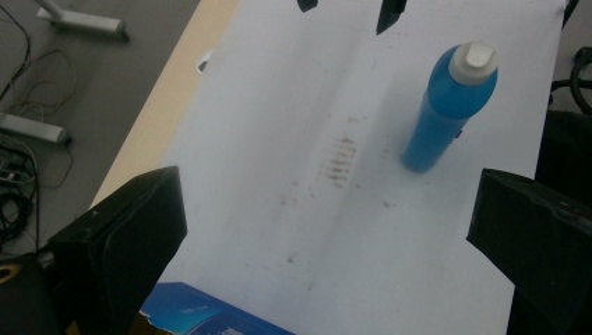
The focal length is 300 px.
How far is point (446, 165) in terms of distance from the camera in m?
0.402

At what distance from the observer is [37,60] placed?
1.512 meters

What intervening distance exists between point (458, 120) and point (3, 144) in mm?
1812

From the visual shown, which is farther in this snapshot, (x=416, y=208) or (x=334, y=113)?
(x=334, y=113)

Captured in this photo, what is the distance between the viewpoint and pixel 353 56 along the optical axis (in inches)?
18.59

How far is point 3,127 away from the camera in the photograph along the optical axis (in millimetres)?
1342

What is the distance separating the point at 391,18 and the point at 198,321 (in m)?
0.321

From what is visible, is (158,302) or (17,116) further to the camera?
(17,116)

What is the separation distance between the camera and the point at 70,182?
1.267 m

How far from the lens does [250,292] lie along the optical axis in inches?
15.36

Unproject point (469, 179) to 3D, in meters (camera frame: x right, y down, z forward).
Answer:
(0.225, 0.015, 0.392)

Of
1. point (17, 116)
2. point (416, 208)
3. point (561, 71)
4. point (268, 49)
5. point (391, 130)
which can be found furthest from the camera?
point (17, 116)

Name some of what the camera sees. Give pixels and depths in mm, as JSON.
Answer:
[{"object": "blue box", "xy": [201, 316], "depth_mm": 307}, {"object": "blue bottle", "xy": [446, 110], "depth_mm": 261}]

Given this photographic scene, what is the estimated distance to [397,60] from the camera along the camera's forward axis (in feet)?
1.504

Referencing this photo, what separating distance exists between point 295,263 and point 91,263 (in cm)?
35.4

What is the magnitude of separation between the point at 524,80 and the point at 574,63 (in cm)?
98.8

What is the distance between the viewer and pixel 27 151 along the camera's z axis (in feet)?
4.364

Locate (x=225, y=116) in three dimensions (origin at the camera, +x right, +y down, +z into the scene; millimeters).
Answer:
(-111, -80, 475)
